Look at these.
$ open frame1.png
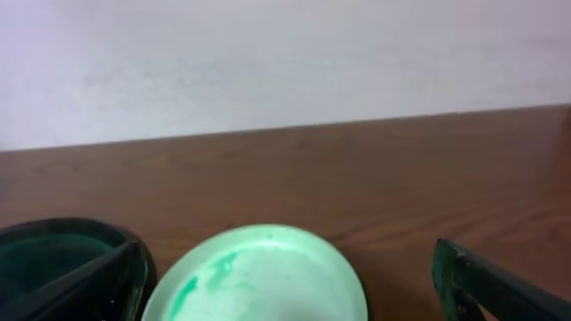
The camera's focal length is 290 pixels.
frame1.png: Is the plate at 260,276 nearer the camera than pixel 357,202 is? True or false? true
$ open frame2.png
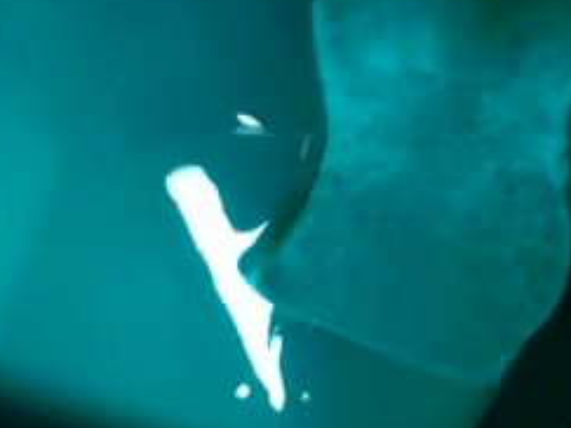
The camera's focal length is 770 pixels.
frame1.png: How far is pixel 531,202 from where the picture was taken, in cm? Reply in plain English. Maybe 35.6 centimetres.
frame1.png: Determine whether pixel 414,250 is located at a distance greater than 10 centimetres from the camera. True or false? true
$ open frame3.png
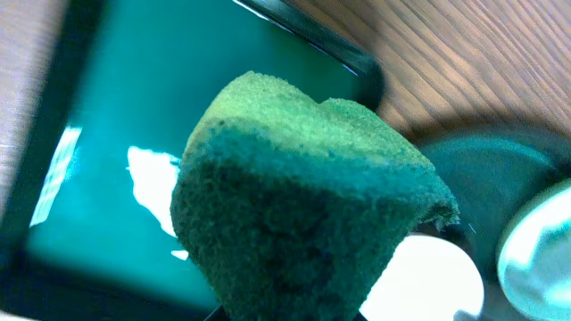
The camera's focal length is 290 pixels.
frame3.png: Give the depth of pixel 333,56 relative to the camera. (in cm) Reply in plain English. It's 20.5 centimetres away.
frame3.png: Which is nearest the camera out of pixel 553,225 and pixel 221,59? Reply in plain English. Pixel 221,59 is in front.
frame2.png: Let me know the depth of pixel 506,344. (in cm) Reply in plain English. I'd say 18.5 centimetres.
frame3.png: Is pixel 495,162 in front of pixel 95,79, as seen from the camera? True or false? false
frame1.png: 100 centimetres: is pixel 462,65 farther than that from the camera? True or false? false
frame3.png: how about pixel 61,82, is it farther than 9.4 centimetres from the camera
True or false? true
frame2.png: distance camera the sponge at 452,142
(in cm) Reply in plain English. It's about 17.0 centimetres away.
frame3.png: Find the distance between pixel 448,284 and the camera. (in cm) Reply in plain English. I'd estimate 29.5 centimetres.
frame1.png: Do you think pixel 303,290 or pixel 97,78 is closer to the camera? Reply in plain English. Pixel 303,290 is the nearer one.
